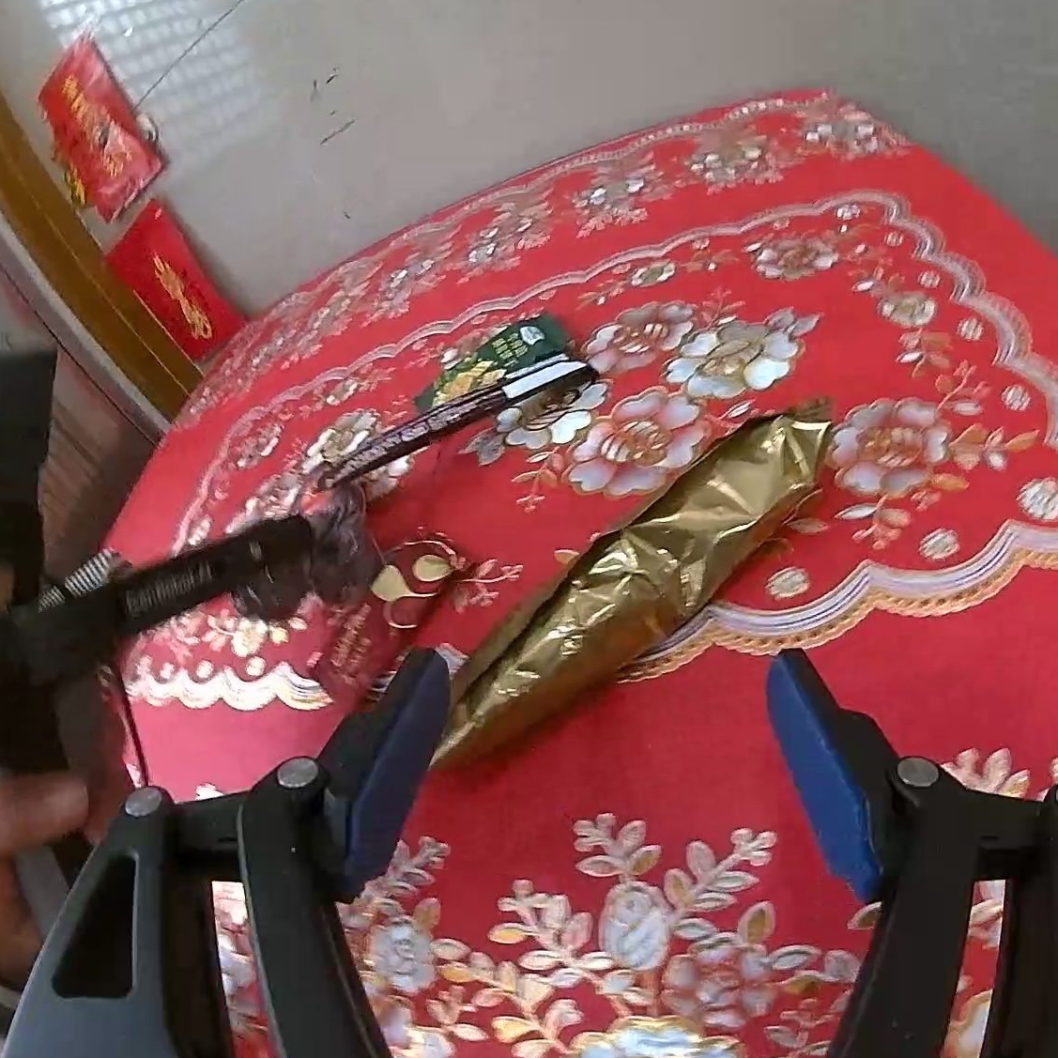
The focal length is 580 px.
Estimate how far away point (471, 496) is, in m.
0.260
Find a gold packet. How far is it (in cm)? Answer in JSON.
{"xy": [642, 575], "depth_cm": 17.3}
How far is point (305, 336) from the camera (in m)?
0.514
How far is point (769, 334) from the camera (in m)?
0.252
